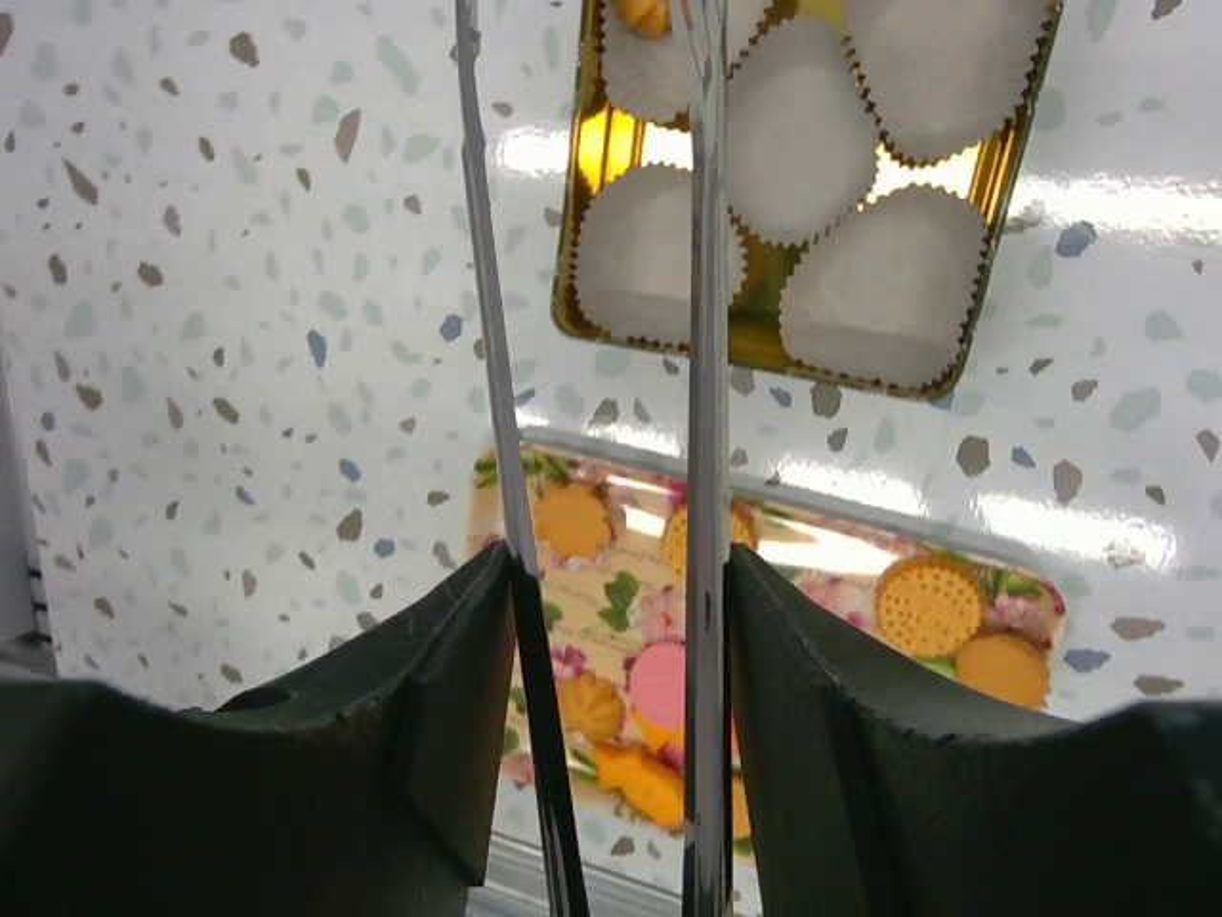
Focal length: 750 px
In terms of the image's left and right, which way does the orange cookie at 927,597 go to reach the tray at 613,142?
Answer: left
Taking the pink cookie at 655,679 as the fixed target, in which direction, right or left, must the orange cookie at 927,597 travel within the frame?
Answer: left
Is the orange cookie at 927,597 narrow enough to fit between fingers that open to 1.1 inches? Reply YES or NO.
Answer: NO
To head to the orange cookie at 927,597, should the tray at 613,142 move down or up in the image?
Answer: down
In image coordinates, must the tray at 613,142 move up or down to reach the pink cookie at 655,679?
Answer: down
